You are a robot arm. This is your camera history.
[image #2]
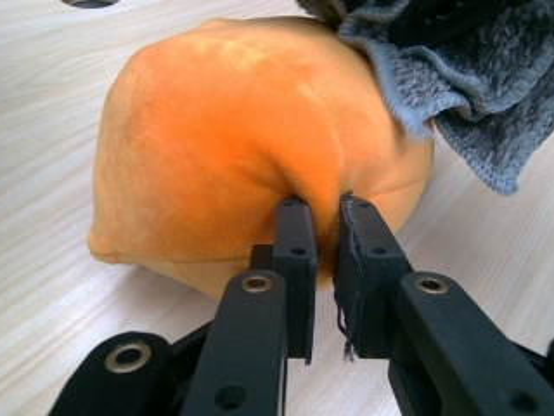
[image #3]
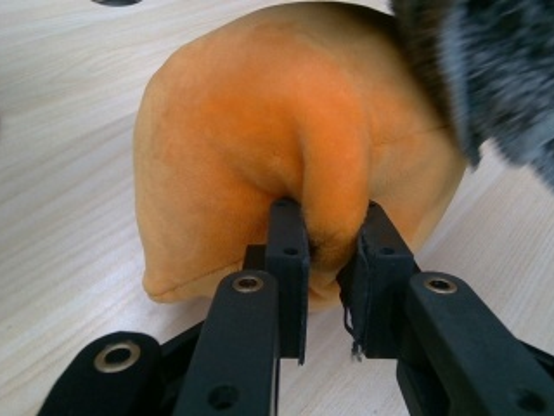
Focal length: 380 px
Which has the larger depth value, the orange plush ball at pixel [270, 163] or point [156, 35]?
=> point [156, 35]
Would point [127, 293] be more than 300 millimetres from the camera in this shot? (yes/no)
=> no
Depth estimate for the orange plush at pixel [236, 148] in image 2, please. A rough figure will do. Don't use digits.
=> ninety-three millimetres
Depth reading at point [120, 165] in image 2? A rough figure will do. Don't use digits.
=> one hundred two millimetres
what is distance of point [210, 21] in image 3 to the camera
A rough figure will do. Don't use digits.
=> three hundred fifteen millimetres
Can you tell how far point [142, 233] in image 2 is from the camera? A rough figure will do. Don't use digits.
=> one hundred seven millimetres
